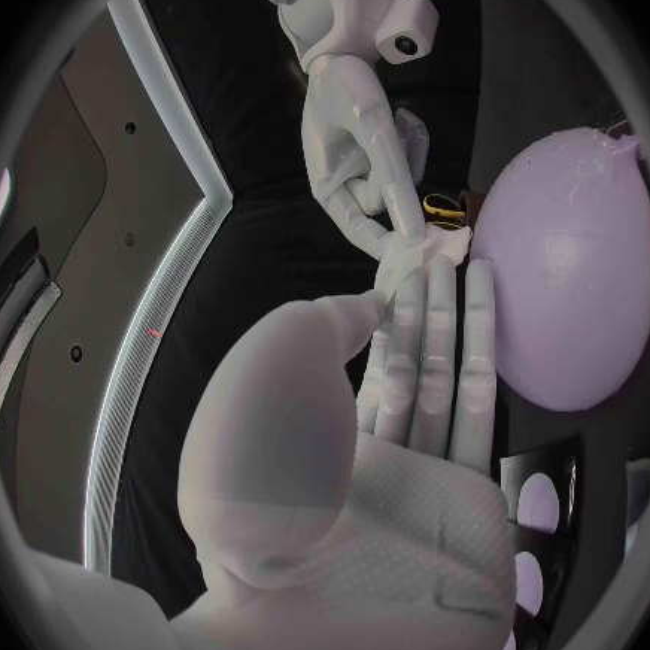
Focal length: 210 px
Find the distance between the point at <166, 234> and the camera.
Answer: ~1015 millimetres
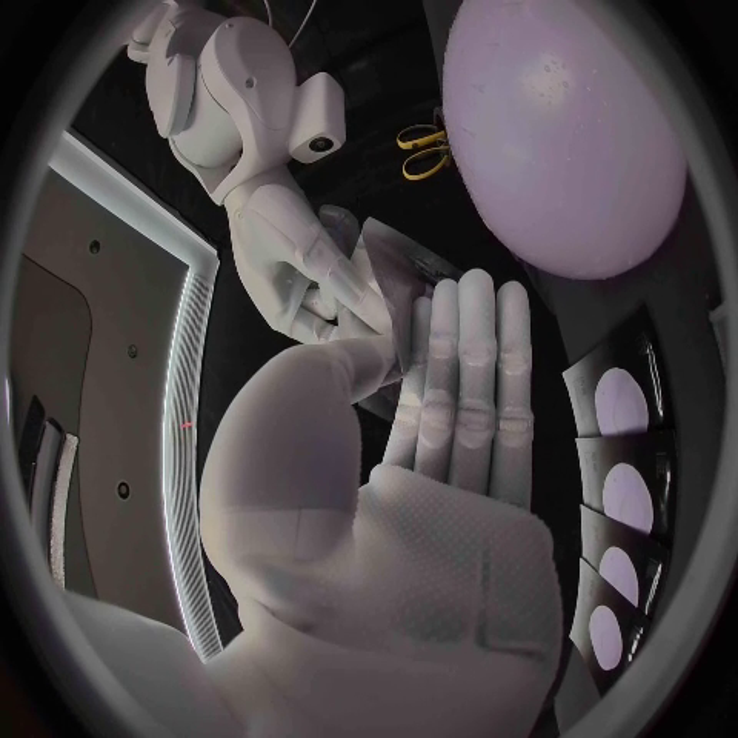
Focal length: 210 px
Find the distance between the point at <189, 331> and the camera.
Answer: ~1016 millimetres
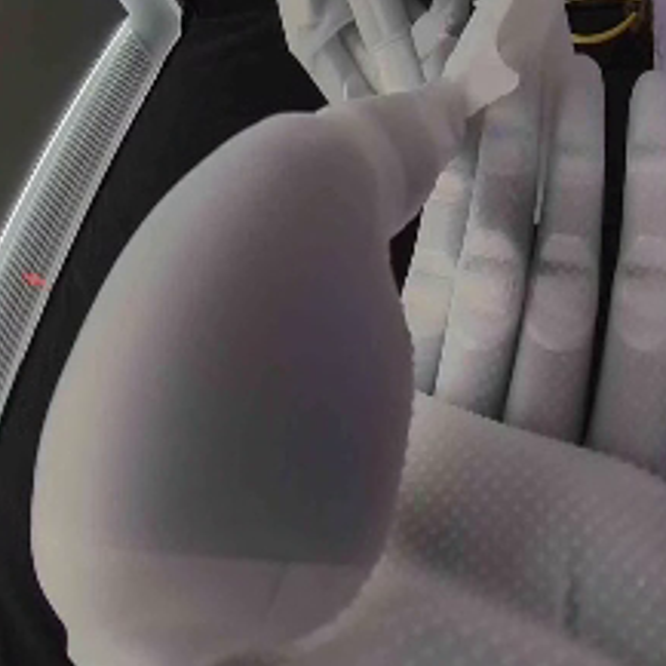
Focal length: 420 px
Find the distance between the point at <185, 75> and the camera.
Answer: ~1207 millimetres
